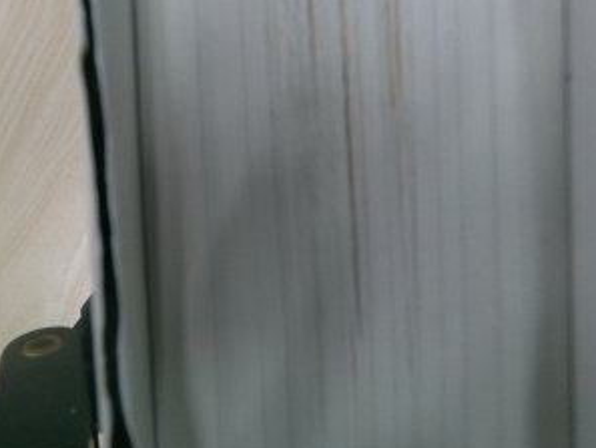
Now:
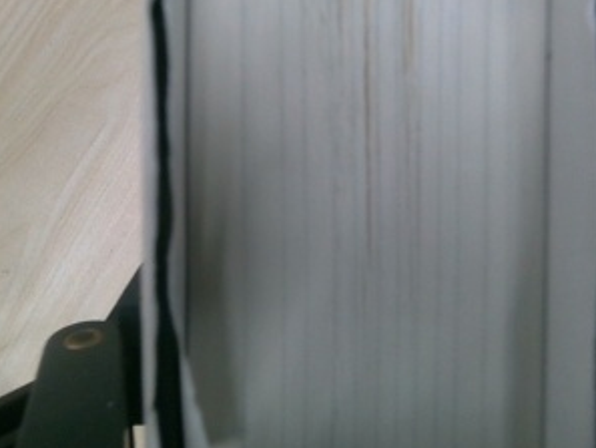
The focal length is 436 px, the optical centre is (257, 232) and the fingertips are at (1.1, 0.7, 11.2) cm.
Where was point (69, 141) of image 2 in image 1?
[72, 213]
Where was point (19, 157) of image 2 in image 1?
[26, 234]
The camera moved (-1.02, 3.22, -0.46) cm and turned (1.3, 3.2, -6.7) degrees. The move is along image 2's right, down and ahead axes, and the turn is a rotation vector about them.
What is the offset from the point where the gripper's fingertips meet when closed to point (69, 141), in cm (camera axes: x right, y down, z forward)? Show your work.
In image 1: (72, 213)
Lens distortion: small
Corrected for the turn = (72, 213) rotated by (-1.3, -3.2, 6.7) degrees = (46, 199)
Disparity in y = 199 - 141 = 58 px
Pixels from centre = 199 - 232 = -33 px
Depth = (focal length × move down - pixels from centre × move ahead) / disparity = (436 × 3.22 - (-33) × (-0.46)) / 58 = (1403.92 - 15.18) / 58 = 1388.74 / 58 = 23.9 cm
Right of the camera = (x - centre x) × depth / focal length = (69 - 257) × 23.9 / 436 = -10.3 cm
Down from the camera = (y - centre y) × depth / focal length = (141 - 232) × 23.9 / 436 = -5.0 cm
Offset = (right, down, depth) - fingertips = (-10.3, -5.0, 23.9) - (1.1, 0.7, 11.2) = (-11.4, -5.7, 12.7) cm
Between the fingers? no
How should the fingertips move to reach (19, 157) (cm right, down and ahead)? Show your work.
In image 1: (26, 234)
Lens distortion: small
Corrected for the turn = (26, 234) rotated by (-1.3, -3.2, 6.7) degrees = (-5, 215)
Disparity in y = 215 - 157 = 58 px
Pixels from centre = 215 - 232 = -17 px
Depth = (focal length × move down - pixels from centre × move ahead) / disparity = (436 × 3.22 - (-17) × (-0.46)) / 58 = (1403.92 - 7.82) / 58 = 1396.1 / 58 = 24.1 cm
Right of the camera = (x - centre x) × depth / focal length = (19 - 257) × 24.1 / 436 = -13.2 cm
Down from the camera = (y - centre y) × depth / focal length = (157 - 232) × 24.1 / 436 = -4.1 cm
Offset = (right, down, depth) - fingertips = (-13.2, -4.1, 24.1) - (1.1, 0.7, 11.2) = (-14.3, -4.8, 12.9) cm
Between the fingers? no
